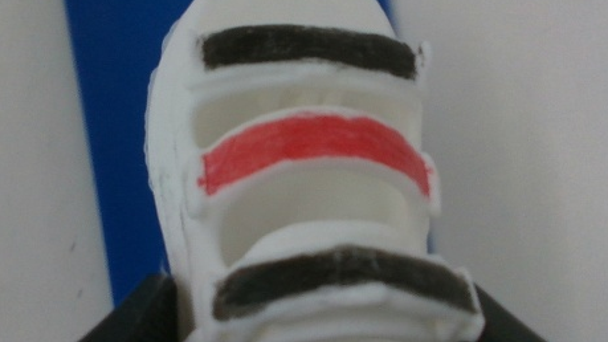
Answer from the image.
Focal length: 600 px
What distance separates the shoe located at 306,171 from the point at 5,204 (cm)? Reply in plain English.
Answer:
Straight-line distance, the shoe located at 306,171 to the point at 5,204: 12.0 cm.
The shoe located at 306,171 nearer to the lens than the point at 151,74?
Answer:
Yes.
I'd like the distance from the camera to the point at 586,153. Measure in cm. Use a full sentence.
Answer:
Looking through the camera, the point at 586,153 is about 21.6 cm away.
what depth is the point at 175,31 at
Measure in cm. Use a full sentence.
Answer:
From the viewpoint of this photo, the point at 175,31 is 18.1 cm away.
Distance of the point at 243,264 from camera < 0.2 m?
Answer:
Yes.
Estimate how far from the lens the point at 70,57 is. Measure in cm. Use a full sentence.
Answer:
From where the picture was taken, the point at 70,57 is about 17.8 cm away.
